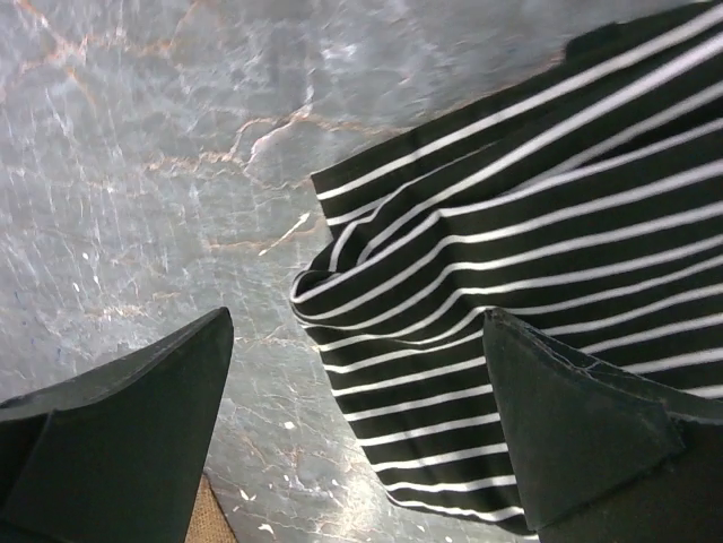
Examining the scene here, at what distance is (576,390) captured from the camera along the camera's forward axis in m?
0.085

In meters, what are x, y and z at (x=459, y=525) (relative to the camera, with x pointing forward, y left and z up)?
(0.202, -0.045, -0.117)

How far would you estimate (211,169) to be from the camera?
7.34 inches

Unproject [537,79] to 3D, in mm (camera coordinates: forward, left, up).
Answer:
(125, -50, 55)

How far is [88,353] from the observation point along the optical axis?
27.7 cm

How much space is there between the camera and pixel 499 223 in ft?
0.435

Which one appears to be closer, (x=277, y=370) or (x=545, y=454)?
(x=545, y=454)

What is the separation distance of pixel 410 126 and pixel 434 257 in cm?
4.5

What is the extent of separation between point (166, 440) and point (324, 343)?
8.5 centimetres

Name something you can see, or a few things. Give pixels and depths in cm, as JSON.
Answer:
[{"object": "black-and-white striped cloth", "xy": [508, 260], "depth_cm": 13.5}]

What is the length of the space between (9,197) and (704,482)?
323mm

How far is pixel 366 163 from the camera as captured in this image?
151 mm

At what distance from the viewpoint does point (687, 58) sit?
0.108m

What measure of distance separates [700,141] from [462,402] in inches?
4.39

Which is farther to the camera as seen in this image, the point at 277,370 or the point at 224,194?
the point at 277,370

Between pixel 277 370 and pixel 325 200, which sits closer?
pixel 325 200

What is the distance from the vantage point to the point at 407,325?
15.2 cm

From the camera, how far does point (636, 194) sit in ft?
0.392
